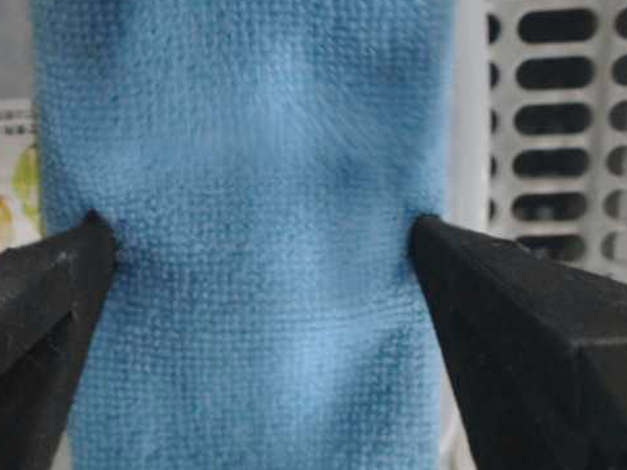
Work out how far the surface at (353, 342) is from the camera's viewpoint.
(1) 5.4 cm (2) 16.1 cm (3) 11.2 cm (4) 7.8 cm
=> (2) 16.1 cm
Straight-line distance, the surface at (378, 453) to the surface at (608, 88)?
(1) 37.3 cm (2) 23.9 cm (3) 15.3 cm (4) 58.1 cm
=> (3) 15.3 cm
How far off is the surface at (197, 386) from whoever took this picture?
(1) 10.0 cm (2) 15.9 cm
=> (2) 15.9 cm
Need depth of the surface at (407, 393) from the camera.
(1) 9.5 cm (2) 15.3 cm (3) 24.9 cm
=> (2) 15.3 cm
